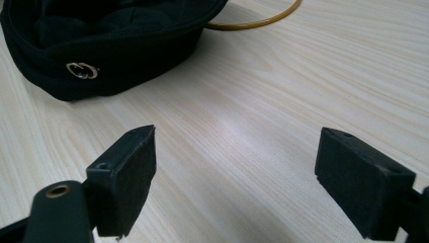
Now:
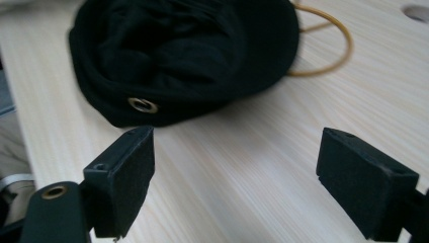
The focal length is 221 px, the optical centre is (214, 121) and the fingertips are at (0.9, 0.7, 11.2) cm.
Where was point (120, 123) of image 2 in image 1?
[66, 97]
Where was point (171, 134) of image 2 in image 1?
[121, 100]
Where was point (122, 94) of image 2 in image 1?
[59, 61]
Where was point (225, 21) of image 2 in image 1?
out of view
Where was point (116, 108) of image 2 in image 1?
[57, 80]
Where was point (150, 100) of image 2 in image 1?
[88, 63]
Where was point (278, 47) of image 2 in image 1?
out of view
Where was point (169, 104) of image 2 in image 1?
[108, 64]
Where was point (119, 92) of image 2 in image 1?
[55, 59]
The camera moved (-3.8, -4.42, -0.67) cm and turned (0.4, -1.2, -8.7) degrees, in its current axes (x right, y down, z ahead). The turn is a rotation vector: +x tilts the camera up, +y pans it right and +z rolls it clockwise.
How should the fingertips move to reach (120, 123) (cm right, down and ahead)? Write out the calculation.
Same point in image 1: (66, 97)
Lens distortion: small
Without the rotation = (66, 97) rotated by (-0.4, 1.2, 8.7) degrees = (78, 77)
Disparity in y = 77 - 123 = -46 px
Pixels from centre = 77 - 121 = -44 px
Depth = (focal length * move down - pixels from centre * move ahead) / disparity = (221 * (-4.42) - (-44) * (-0.67)) / (-46) = (-976.82 - 29.48) / (-46) = -1006.3 / (-46) = 21.9 cm
Right of the camera = (x - centre x) * depth / focal length = (120 - 214) * 21.9 / 221 = -9.3 cm
Down from the camera = (y - centre y) * depth / focal length = (123 - 121) * 21.9 / 221 = 0.2 cm
Offset = (right, down, depth) - fingertips = (-9.3, 0.2, 21.9) - (0.9, 0.7, 11.2) = (-10.2, -0.5, 10.7) cm
Between the fingers? no
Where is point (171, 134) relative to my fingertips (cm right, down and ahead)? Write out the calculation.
Same point in image 1: (121, 100)
Lens distortion: small
Without the rotation = (121, 100) rotated by (-0.4, 1.2, 8.7) degrees = (131, 88)
Disparity in y = 88 - 134 = -46 px
Pixels from centre = 88 - 121 = -33 px
Depth = (focal length * move down - pixels from centre * move ahead) / disparity = (221 * (-4.42) - (-33) * (-0.67)) / (-46) = (-976.82 - 22.11) / (-46) = -998.93 / (-46) = 21.7 cm
Right of the camera = (x - centre x) * depth / focal length = (171 - 214) * 21.7 / 221 = -4.2 cm
Down from the camera = (y - centre y) * depth / focal length = (134 - 121) * 21.7 / 221 = 1.3 cm
Offset = (right, down, depth) - fingertips = (-4.2, 1.3, 21.7) - (0.9, 0.7, 11.2) = (-5.1, 0.6, 10.5) cm
Between the fingers? no
